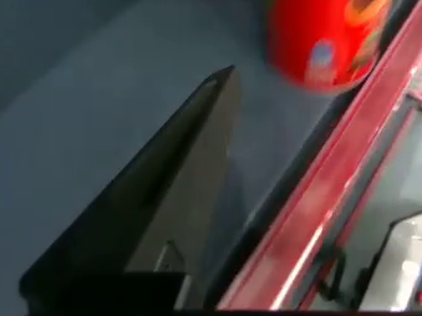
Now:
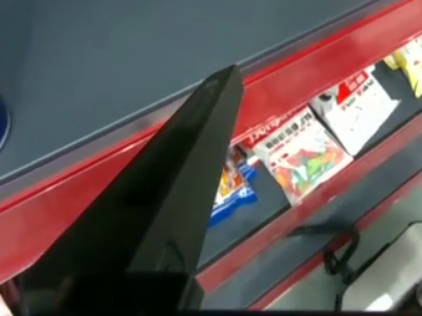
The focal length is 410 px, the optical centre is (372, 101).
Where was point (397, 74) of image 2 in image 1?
hidden
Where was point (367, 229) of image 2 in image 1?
[350, 241]
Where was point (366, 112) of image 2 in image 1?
hidden
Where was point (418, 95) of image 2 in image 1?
hidden
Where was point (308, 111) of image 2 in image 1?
hidden
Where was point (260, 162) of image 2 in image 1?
hidden
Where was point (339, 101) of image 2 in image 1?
hidden
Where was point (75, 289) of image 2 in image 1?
on the gripper
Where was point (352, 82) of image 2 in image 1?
hidden
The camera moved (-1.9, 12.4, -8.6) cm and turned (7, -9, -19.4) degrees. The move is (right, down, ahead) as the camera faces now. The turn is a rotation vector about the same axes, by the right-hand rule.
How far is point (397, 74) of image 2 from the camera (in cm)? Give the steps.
Match in image 1: hidden, so can't triangulate
Depth by eye ≈ 78.9 cm
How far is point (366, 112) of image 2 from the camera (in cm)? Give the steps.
Match in image 1: hidden, so can't triangulate
Depth by eye ≈ 70.7 cm
